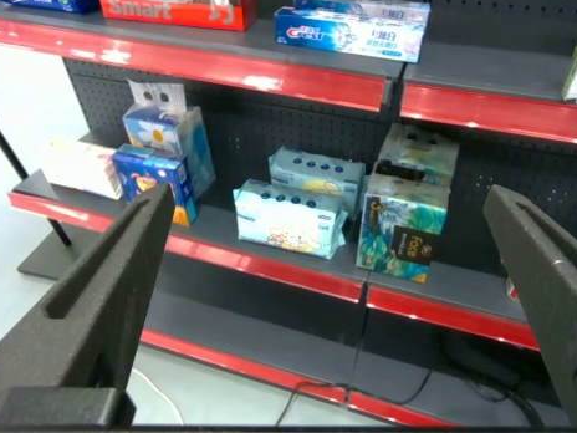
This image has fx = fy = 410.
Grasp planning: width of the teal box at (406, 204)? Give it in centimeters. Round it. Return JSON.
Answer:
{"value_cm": 13}
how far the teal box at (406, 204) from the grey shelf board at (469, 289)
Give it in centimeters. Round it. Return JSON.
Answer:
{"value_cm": 24}
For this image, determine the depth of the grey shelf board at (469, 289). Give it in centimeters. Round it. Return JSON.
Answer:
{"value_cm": 76}
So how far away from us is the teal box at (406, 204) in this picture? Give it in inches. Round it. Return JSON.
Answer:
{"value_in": 26}
